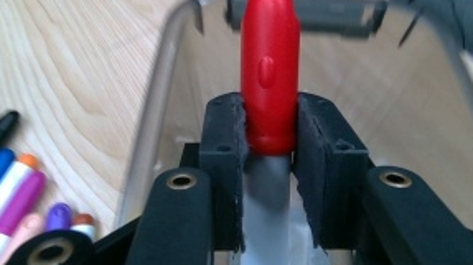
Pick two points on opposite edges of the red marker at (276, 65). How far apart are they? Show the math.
Physical span ≈ 1.6 cm
Endpoints: (241, 65), (297, 65)
Span in the image = 297 - 241 = 56 px
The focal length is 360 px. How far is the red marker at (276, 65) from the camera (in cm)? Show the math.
Depth = focal length * physical span / span in the image = 360 * 1.6 / 56 = 10.3 cm
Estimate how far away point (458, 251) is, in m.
0.052
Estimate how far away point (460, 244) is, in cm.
5.3
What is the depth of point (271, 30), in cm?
9.6
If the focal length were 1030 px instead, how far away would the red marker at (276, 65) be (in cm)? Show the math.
Depth = focal length * physical span / span in the image = 1030 * 1.6 / 56 = 29.4 cm
